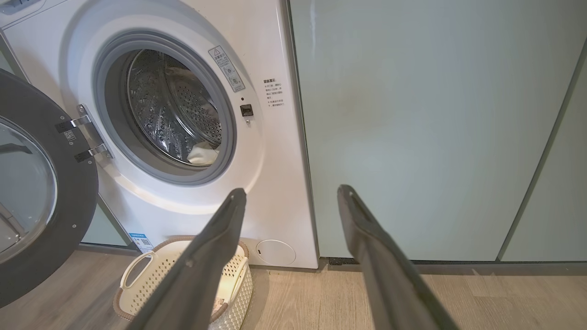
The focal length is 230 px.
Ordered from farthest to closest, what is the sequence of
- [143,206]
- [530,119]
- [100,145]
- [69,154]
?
[143,206]
[100,145]
[69,154]
[530,119]

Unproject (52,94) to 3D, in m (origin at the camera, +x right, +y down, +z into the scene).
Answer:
(-0.513, -0.150, 0.459)

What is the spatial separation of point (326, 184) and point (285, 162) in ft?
0.309

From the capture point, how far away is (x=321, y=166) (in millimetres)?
441

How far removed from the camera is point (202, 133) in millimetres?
796

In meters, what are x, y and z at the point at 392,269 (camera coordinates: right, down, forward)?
(0.029, 0.030, 0.064)

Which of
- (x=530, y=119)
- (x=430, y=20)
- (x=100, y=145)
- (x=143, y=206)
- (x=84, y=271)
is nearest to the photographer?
(x=430, y=20)

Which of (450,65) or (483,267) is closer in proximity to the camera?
(450,65)

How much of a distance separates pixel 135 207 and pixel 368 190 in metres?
0.610

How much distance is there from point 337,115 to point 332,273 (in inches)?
17.95

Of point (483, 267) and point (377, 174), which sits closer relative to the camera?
point (377, 174)

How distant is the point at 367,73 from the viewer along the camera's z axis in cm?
34.4

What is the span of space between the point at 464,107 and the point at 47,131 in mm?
762

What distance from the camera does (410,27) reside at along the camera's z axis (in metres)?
0.306

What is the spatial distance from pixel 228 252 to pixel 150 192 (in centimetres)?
61.5

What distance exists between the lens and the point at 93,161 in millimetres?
510

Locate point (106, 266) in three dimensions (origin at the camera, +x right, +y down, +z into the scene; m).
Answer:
(-0.673, 0.375, 0.793)

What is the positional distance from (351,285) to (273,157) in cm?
40.7

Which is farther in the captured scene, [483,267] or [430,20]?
[483,267]

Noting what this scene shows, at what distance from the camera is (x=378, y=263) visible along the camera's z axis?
6.8 centimetres

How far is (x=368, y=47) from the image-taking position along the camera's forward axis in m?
0.326

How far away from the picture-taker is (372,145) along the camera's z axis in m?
0.403

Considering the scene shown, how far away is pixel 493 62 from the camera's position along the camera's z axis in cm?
31.0
